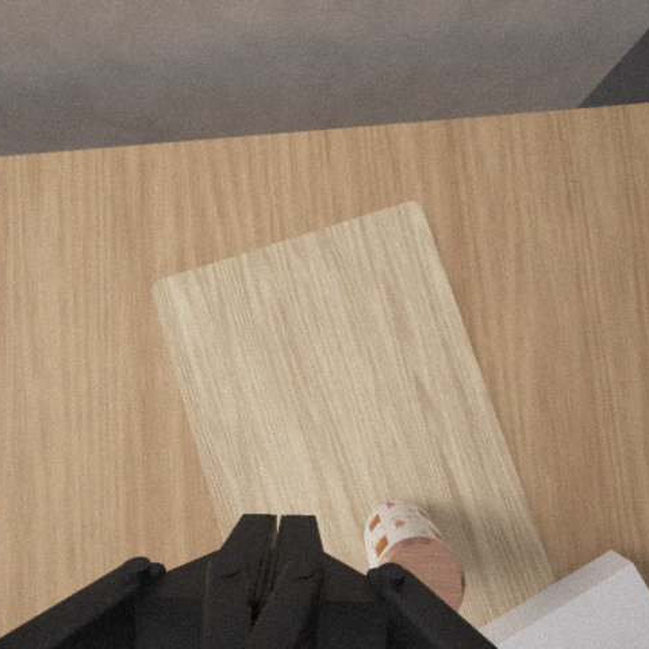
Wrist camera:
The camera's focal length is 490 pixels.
Need to align with the can at (414,548): what's my horizontal and vertical correction, in inches? -> Centering the claw on the can at (414,548) means moving it 2.8 inches to the right and 5.7 inches down.
how much do we translate the arm in the plane at right angles to the fingers to target the surface at (322,256)
Measure in inches. -> Aligning the claw with the surface at (322,256) in the end effector's frame takes 0.1 inches to the right and 2.7 inches up.
how far forward must the claw go to be level with the can at (414,548)
Measure in inches. -> Along the tool axis, the can at (414,548) sits beyond the tool tip by 9.2 inches.
what's the side-to-side gap from the fingers to the surface at (335,281)
Measure in inches. -> Compared with the fingertips, the surface at (335,281) sits off to the side by 0.6 inches to the right.
Hey, is the surface at (514,433) within 10 inches of your fingertips right now? -> no
What is the forward (approach-axis) distance from the jaw tips to the surface at (322,256), in inches? -> The approach depth from the fingertips to the surface at (322,256) is about 16.2 inches.
12 inches forward along the gripper axis — would that still leave it short of the surface at (335,281)? -> yes
